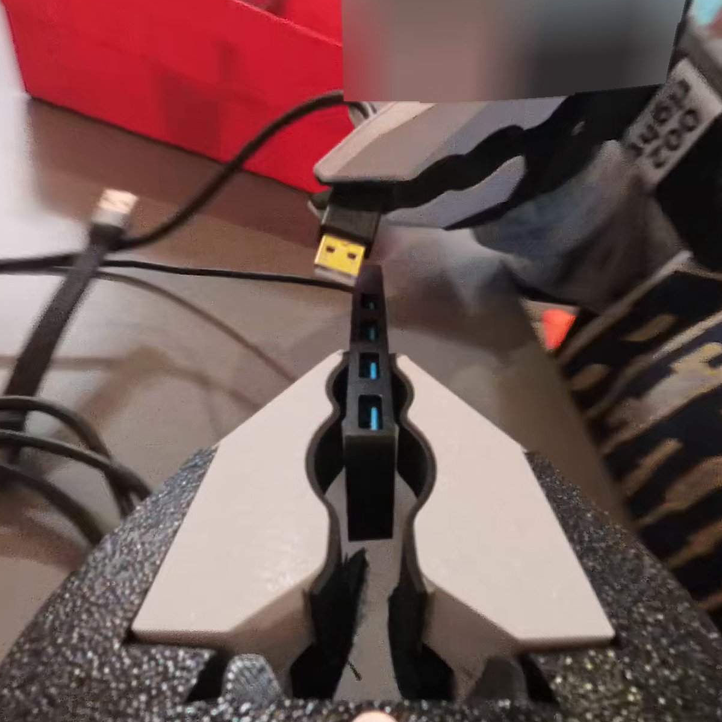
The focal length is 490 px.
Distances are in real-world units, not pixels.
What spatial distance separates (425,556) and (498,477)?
0.023m

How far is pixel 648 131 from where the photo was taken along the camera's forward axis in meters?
0.217

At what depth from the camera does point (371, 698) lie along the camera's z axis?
5.95 inches

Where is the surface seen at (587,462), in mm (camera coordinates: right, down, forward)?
(134, 62, 278)

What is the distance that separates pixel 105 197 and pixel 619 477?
34.3 centimetres

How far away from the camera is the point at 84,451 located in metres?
0.166

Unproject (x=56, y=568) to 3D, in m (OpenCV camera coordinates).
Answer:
(-0.097, 0.067, 0.151)

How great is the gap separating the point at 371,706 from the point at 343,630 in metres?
0.129

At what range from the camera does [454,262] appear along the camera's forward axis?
39.9 cm

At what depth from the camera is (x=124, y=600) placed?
0.065 m

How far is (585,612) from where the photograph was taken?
0.063m

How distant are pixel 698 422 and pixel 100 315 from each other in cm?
29.5

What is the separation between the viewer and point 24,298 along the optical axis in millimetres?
228

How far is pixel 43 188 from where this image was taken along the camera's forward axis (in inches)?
11.43

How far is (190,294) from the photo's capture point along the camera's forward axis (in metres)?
0.267

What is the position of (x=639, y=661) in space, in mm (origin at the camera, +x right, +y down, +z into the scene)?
(35, 38, 57)
